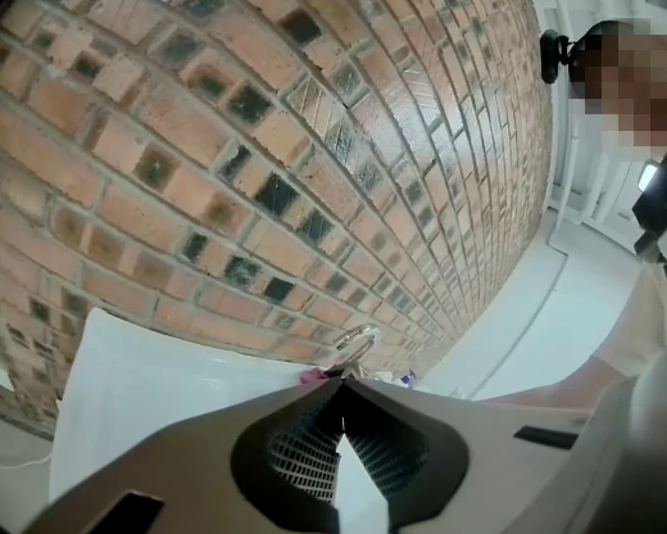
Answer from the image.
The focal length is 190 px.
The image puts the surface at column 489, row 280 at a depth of 959 mm.
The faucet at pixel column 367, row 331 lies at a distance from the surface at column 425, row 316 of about 453 mm.
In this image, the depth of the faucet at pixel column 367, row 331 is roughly 366 mm.
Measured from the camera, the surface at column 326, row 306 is 403 mm away.
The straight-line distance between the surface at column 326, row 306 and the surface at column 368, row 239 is 164 mm.
